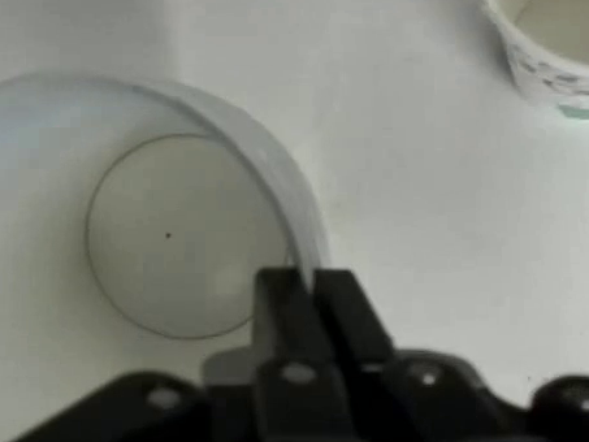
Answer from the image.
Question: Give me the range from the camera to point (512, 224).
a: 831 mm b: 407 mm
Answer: b: 407 mm

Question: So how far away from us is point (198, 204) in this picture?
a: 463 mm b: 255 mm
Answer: b: 255 mm

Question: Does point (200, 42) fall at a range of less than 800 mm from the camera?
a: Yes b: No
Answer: a: Yes

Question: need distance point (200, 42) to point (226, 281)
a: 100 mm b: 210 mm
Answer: b: 210 mm

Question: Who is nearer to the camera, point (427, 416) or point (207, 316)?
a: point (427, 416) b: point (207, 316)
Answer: a: point (427, 416)

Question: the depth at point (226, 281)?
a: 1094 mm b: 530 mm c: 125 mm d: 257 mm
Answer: d: 257 mm

